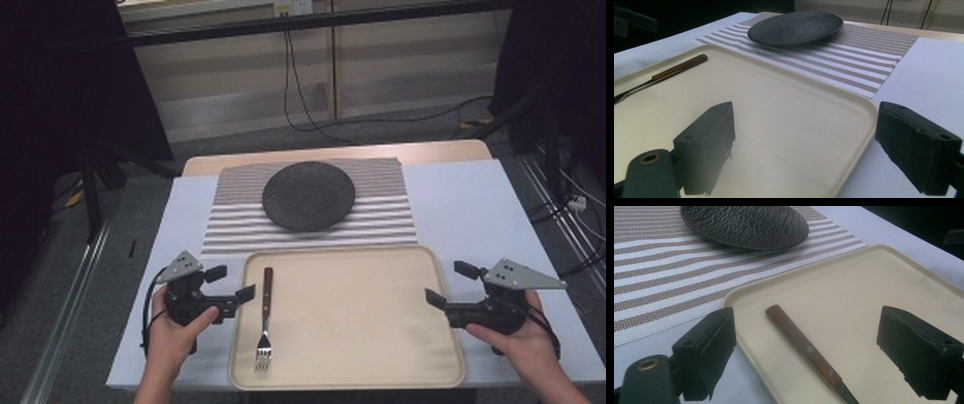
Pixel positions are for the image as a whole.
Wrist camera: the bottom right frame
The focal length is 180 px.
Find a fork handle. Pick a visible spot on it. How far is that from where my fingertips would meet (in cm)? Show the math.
Where the fingertips would meet: at (804, 317), depth: about 11.4 cm
Fork handle: at (800, 346), depth: about 17.1 cm
Forward = object depth - fingertip depth = 17.1 - 11.4 = 5.7 cm
Right of the fingertips: about 0.1 cm
Down from the fingertips: about 3.2 cm
Straight-line distance = sqrt(forward^2 + right^2 + down^2) = sqrt(5.7^2 + 0.1^2 + 3.2^2) = 6.5 cm
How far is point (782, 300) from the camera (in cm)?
21.6
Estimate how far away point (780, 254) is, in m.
0.287
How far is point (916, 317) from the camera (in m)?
0.079
